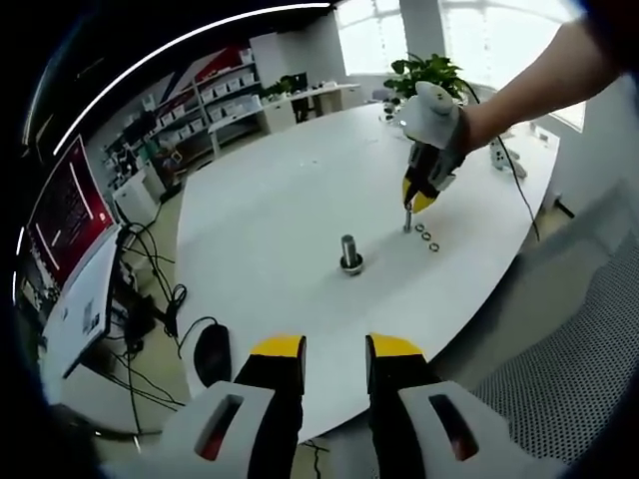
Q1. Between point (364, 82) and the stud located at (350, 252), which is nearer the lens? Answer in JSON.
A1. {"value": "stud located at (350, 252)"}

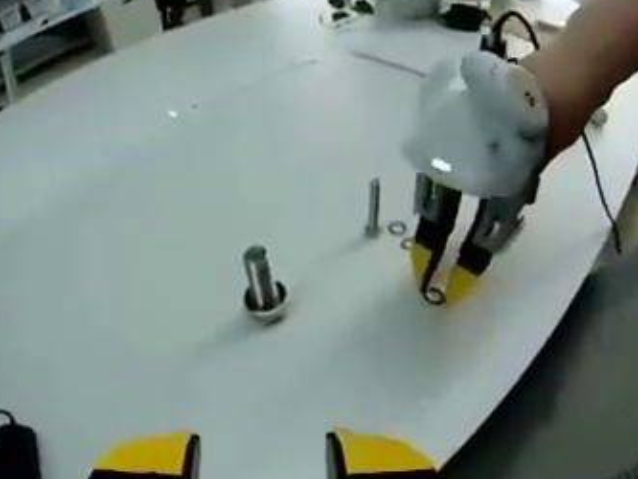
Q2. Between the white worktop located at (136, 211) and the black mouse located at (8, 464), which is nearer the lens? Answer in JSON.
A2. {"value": "black mouse"}

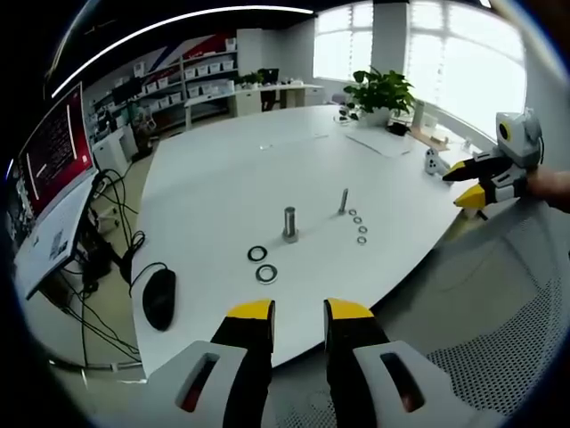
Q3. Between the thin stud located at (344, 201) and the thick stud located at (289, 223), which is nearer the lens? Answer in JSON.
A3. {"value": "thick stud"}

